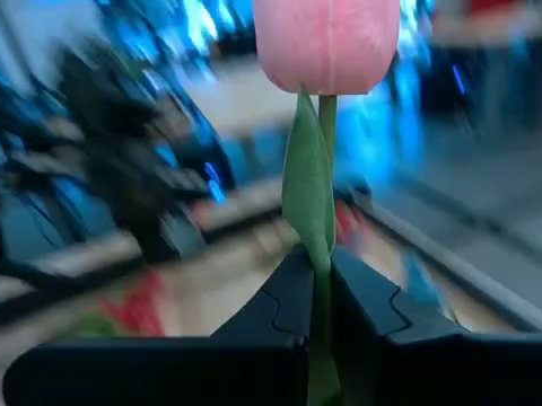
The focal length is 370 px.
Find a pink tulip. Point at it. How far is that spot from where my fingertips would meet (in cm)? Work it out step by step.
Where the fingertips would meet: at (323, 262), depth ~ 10.9 cm
Pink tulip: at (325, 38), depth ~ 8.6 cm
Forward = object depth - fingertip depth = 8.6 - 10.9 = -2.3 cm
Right of the fingertips ~ -0.2 cm
Down from the fingertips ~ -5.6 cm
Straight-line distance = sqrt(forward**2 + right**2 + down**2) = sqrt((-2.3)**2 + (-0.2)**2 + (-5.6)**2) = 6.1 cm
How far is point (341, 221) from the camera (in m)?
0.721
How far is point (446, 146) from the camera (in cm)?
314.8
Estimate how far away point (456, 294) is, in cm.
49.0
